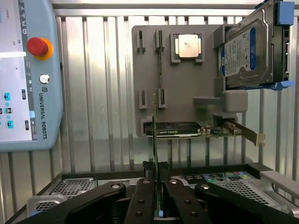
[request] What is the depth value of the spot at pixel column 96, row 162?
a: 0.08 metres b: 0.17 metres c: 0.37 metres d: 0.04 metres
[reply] c: 0.37 metres
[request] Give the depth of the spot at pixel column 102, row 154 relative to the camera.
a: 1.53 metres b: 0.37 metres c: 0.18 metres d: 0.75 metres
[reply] b: 0.37 metres
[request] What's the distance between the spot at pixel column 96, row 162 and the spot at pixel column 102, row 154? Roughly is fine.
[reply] 0.02 metres.
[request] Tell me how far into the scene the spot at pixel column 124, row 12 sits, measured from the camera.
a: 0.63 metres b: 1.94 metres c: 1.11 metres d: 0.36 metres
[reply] d: 0.36 metres
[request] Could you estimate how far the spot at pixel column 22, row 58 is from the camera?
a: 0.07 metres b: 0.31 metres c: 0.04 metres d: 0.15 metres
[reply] b: 0.31 metres
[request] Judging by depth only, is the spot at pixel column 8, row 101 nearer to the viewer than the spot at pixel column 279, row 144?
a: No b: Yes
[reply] b: Yes
